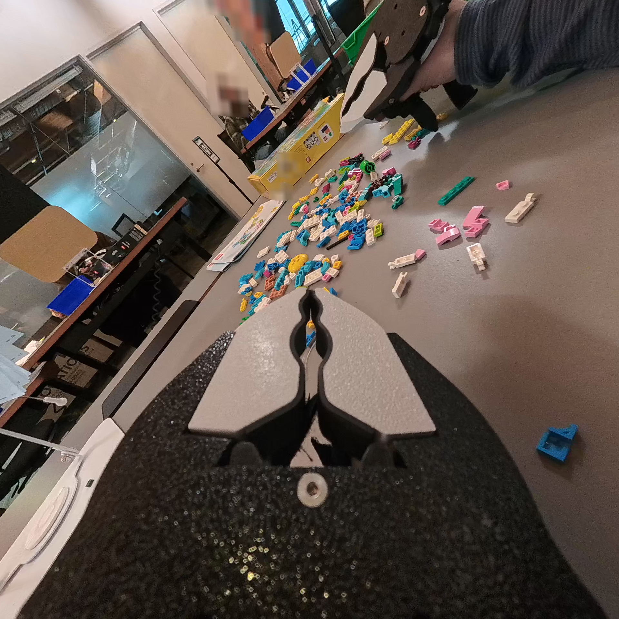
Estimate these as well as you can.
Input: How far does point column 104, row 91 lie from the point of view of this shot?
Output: 3.12 m.
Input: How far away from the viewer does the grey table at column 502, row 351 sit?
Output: Close to 0.13 m.
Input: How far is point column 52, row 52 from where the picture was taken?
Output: 2.76 m, roughly.
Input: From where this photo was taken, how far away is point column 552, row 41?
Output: I'd estimate 0.21 m.
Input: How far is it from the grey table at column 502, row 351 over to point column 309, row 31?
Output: It's about 6.15 m.
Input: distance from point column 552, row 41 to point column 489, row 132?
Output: The distance is about 0.06 m.
